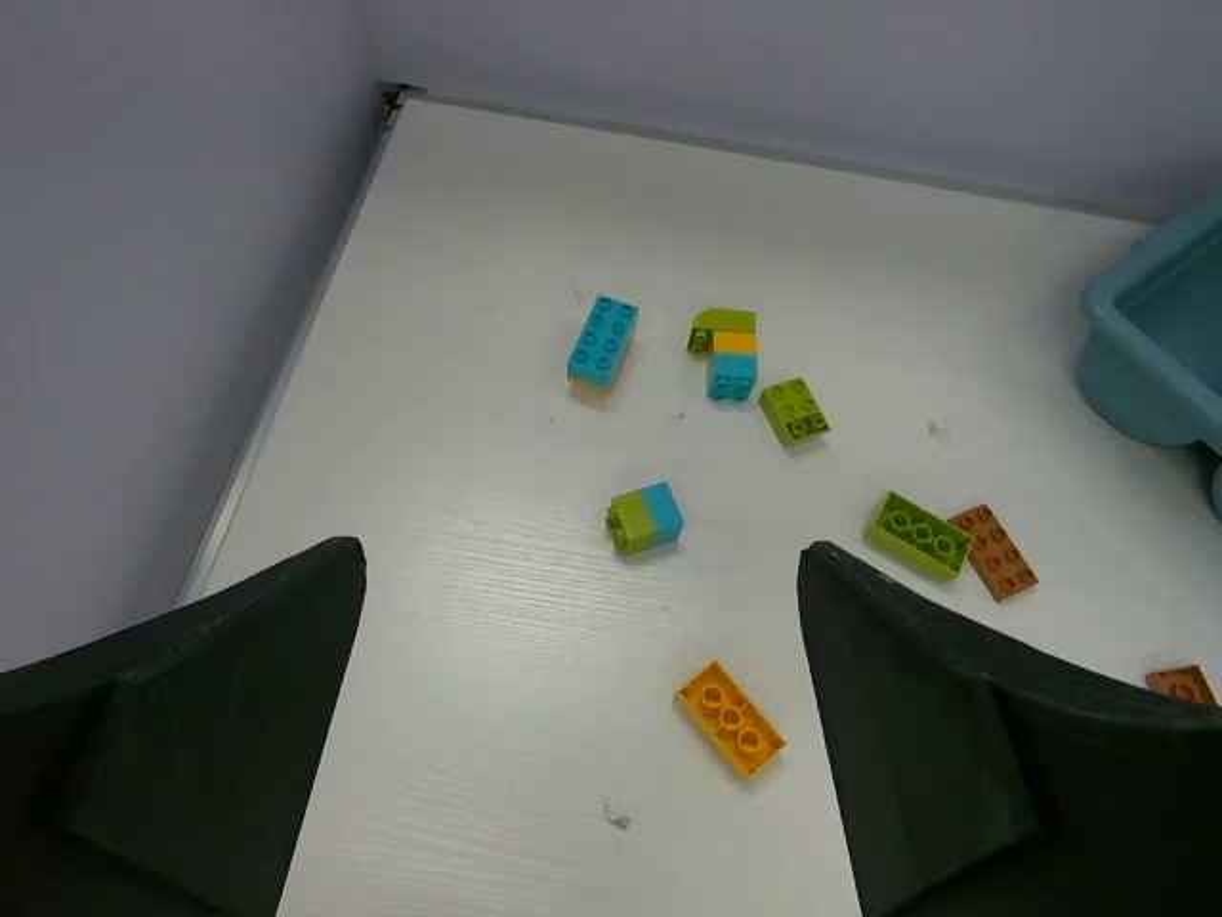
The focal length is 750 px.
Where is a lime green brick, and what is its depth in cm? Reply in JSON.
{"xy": [905, 530], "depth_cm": 49.3}
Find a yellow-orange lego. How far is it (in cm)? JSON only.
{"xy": [718, 705], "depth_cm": 43.7}
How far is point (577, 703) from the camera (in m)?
0.454
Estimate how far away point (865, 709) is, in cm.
11.1
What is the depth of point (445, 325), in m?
0.570
